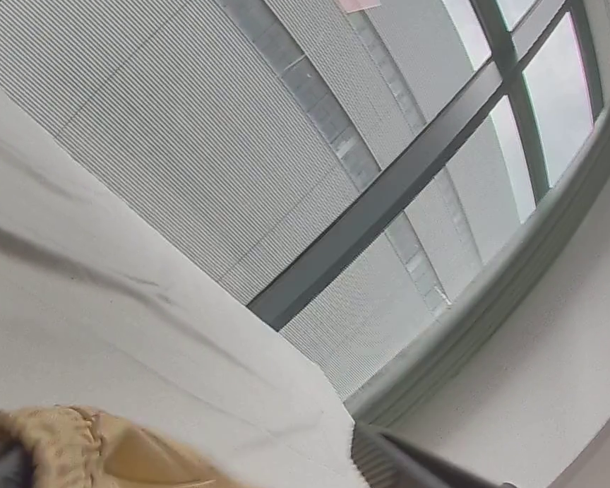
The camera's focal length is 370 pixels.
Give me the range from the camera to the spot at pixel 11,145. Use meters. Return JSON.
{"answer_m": 0.452}
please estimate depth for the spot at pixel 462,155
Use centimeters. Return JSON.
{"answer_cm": 157.5}
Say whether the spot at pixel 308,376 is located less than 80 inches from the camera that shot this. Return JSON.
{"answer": true}
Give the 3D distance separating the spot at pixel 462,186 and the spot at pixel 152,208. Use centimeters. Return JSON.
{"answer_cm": 130.4}
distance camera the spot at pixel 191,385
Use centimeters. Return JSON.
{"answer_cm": 41.5}
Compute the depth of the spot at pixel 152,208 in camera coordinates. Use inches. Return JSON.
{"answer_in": 42.5}
